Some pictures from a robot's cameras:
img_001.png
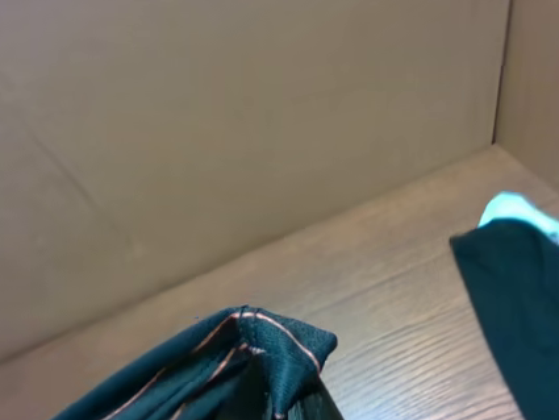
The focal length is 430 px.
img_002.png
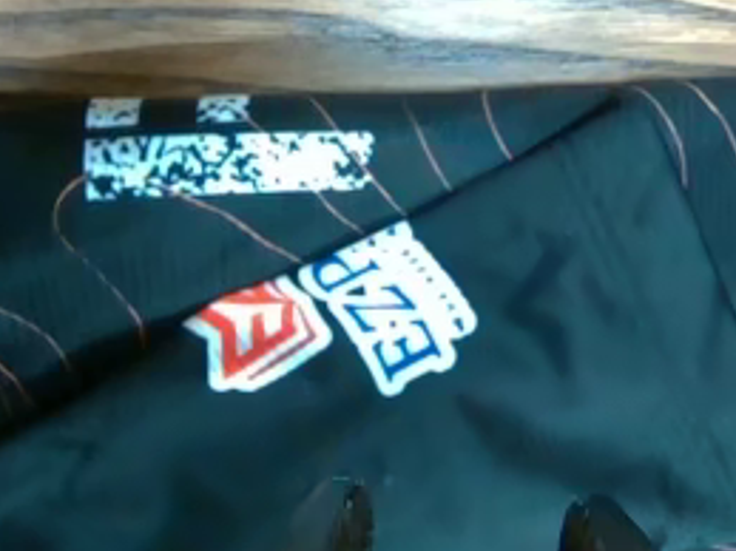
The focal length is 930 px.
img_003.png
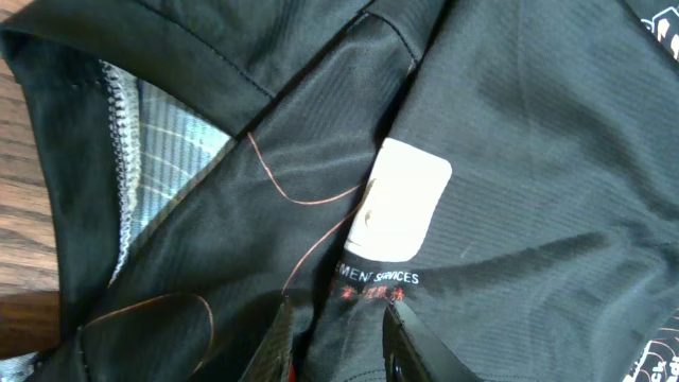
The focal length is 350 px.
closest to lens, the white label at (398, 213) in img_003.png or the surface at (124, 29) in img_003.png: surface at (124, 29) in img_003.png
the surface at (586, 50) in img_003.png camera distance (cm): 13.7
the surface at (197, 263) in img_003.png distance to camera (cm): 10.9
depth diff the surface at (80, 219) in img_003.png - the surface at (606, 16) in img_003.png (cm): -3.7
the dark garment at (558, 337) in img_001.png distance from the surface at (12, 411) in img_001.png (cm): 85.4
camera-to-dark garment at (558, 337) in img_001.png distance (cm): 54.3
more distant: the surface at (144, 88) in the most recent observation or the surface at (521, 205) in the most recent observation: surface at (521, 205) in the most recent observation
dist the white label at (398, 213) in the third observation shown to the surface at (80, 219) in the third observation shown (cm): 10.1
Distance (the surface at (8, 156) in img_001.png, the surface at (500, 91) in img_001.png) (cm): 73.6
